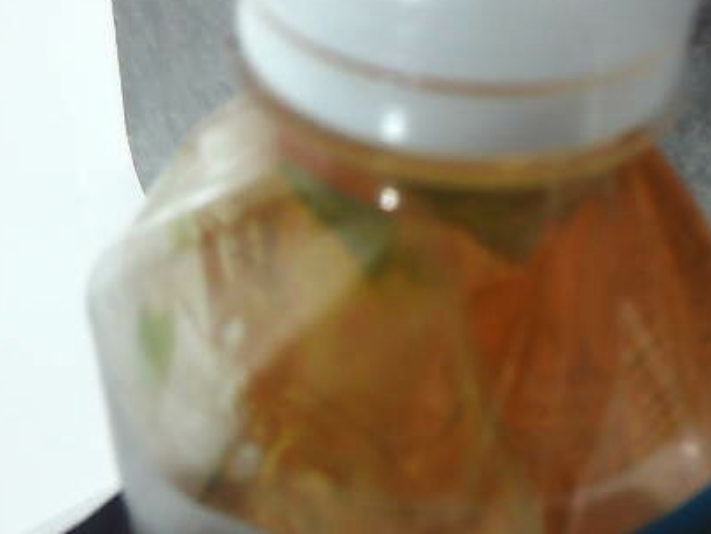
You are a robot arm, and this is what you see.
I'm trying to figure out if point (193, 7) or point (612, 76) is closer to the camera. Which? Point (612, 76) is closer to the camera.
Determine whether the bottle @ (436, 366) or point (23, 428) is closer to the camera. The closer one is the bottle @ (436, 366).
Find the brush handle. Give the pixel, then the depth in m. I can't tell, because I don't see any brush handle.
